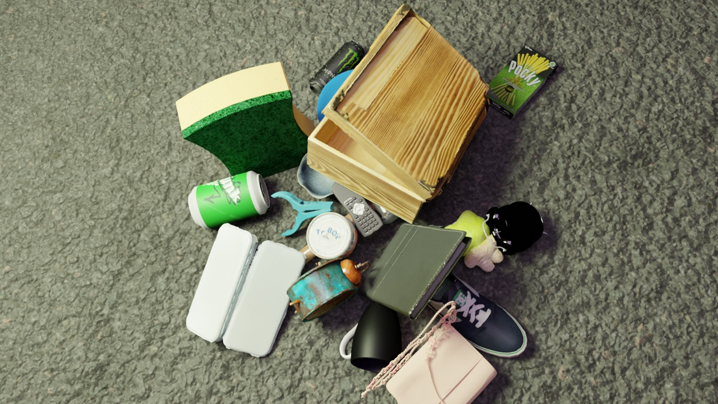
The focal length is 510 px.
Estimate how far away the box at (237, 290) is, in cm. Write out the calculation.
Opposite edges: (268, 240), (226, 348)
Physical size across the line of sight ≈ 20.9 cm
Size in pixels = √((268 - 226)² + (348 - 240)²) = 116 px
Depth = focal length · physical size / size in pixels = 510 · 20.9 / 116 = 91.9 cm
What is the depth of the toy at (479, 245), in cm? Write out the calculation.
Opposite edges: (460, 214), (491, 271)
Physical size across the line of sight ≈ 11.8 cm
Size in pixels = √((491 - 460)² + (271 - 214)²) = 65 px
Depth = focal length · physical size / size in pixels = 510 · 11.8 / 65 = 92.6 cm
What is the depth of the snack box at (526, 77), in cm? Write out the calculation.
Opposite edges: (543, 54), (494, 107)
Physical size across the line of sight ≈ 14.7 cm
Size in pixels = √((543 - 494)² + (107 - 54)²) = 72 px
Depth = focal length · physical size / size in pixels = 510 · 14.7 / 72 = 104.1 cm
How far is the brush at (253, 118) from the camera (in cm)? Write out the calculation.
Opposite edges: (182, 136), (292, 99)
Physical size across the line of sight ≈ 21.6 cm
Size in pixels = √((292 - 182)² + (136 - 99)²) = 116 px
Depth = focal length · physical size / size in pixels = 510 · 21.6 / 116 = 95.0 cm
